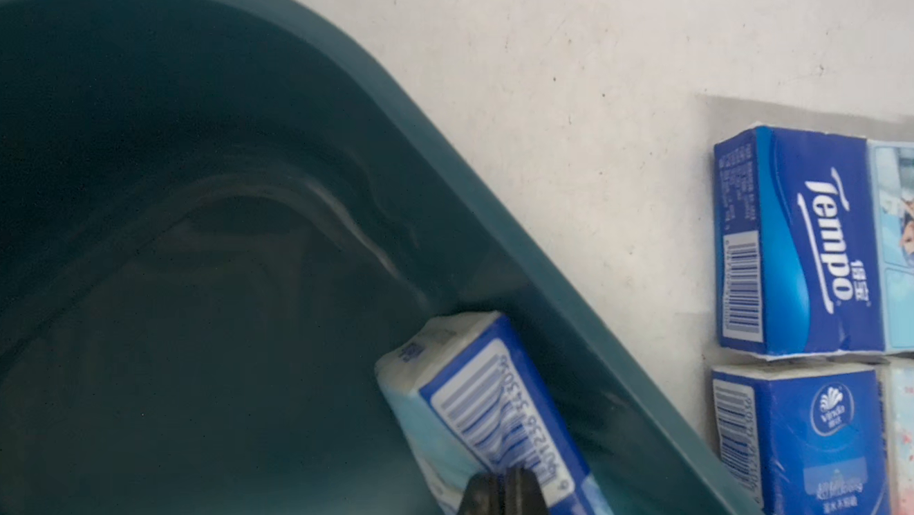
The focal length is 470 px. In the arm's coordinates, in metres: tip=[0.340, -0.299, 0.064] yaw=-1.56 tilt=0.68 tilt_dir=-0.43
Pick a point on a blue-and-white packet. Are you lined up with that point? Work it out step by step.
Blue-and-white packet: at (493, 405)
Where the gripper would land, going straight down: (440, 429)
Gap right in the picture ~ 0.000 m
Gap up in the picture ~ 0.016 m
Picture right, in the arm's axes = (cos(yaw), sin(yaw)) = (cos(-1.56), sin(-1.56)) = (0.011, -1.000)
Picture up, in the arm's axes = (-sin(yaw), cos(yaw)) = (1.000, 0.011)
Move = gap right * picture right + gap up * picture up = 0.000 * (0.011, -1.000) + 0.016 * (1.000, 0.011) = (0.016, 0.000) m
Target = tip + move = (0.340, -0.299) + (0.016, 0.000) = (0.356, -0.299) m
Length of the move = sqrt(0.016**2 + 0.000**2) = 0.016 m
Lined up (within 0.02 m)? 0.016 < 0.02, so yes
